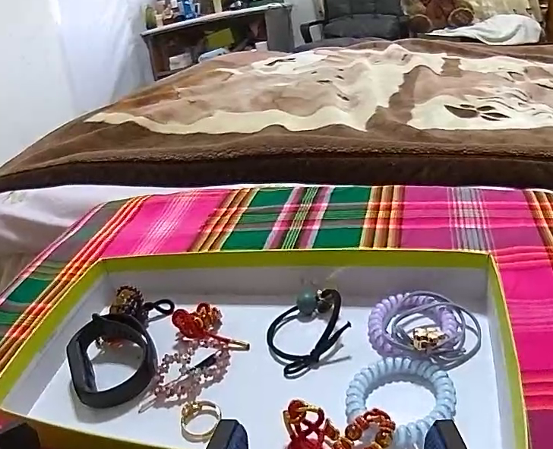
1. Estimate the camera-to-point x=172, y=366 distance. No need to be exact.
approx. 0.26 metres
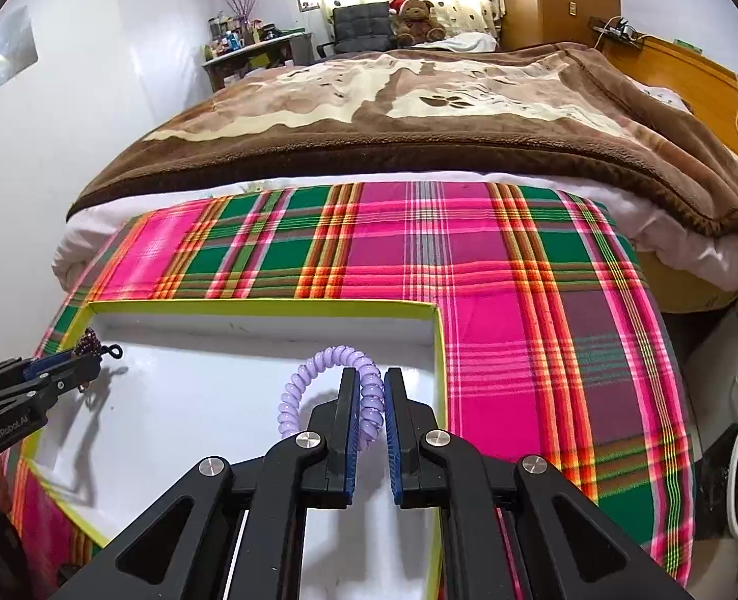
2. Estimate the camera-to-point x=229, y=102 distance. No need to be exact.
approx. 0.80 metres
